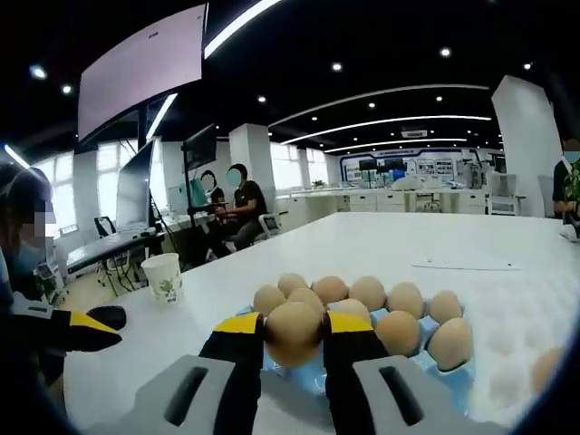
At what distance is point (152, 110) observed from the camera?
7.919ft

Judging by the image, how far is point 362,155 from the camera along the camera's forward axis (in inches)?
226.31

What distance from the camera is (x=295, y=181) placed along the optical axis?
6.189 metres

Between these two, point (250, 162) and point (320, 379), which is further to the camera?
point (250, 162)

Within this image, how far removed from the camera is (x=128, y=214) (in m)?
0.424

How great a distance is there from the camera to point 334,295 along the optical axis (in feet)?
0.649

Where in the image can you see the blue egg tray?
(452, 381)

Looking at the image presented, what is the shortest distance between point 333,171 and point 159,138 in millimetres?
5344

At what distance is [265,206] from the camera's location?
2072 mm

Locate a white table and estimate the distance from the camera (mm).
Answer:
(381, 245), 457 mm

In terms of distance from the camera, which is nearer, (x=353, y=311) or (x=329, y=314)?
(x=329, y=314)

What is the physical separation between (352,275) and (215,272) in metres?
0.303

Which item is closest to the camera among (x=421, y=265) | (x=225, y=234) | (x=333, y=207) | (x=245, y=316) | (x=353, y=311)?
(x=245, y=316)

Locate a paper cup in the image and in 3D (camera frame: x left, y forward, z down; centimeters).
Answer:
(165, 276), at (19.9, 24.3, 8.1)

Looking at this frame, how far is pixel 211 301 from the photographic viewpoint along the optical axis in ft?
0.934

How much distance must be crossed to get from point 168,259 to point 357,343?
0.326 metres

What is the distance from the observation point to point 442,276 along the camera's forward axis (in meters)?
0.247

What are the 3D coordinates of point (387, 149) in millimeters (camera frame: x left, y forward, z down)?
(-3199, 5558, -2582)

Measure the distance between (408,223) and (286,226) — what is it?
2907 millimetres

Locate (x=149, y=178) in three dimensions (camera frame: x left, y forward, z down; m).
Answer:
(0.361, 0.371, -0.116)

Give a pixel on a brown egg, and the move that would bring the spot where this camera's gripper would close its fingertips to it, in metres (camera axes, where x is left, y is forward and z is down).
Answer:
(293, 331), offset (0.011, -0.036, 0.002)
